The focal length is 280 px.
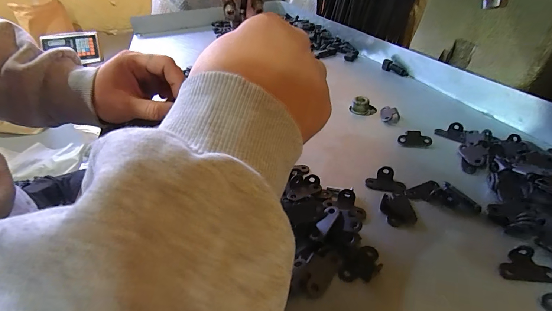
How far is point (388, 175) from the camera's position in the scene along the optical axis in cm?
22.5

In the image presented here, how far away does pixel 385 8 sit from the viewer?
1.128 metres

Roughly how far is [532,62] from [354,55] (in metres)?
0.241

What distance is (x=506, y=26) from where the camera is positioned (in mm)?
278

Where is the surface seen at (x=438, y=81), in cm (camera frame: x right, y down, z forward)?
(19.8, -9.0, 34.6)

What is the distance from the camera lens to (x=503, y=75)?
28.5cm

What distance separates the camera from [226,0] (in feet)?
0.671

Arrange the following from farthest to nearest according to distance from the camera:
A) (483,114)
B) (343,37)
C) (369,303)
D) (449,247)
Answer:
(343,37), (483,114), (449,247), (369,303)

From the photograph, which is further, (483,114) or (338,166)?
(483,114)

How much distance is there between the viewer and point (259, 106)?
5.38 inches

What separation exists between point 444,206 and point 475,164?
0.196 ft

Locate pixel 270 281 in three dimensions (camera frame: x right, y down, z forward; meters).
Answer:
(-0.002, 0.046, 0.105)

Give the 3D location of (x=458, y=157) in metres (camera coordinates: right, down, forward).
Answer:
(0.156, 0.002, 0.242)

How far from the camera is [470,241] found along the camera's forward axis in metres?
0.176

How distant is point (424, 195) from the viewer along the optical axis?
207 mm

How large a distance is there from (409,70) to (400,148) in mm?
192

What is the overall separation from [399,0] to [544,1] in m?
0.994

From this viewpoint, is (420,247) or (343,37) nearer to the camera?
(420,247)

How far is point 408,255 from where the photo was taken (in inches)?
6.74

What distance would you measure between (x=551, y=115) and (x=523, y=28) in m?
0.087

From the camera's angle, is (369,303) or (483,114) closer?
(369,303)

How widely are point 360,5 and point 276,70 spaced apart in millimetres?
1168

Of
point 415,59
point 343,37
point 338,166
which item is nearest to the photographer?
point 338,166
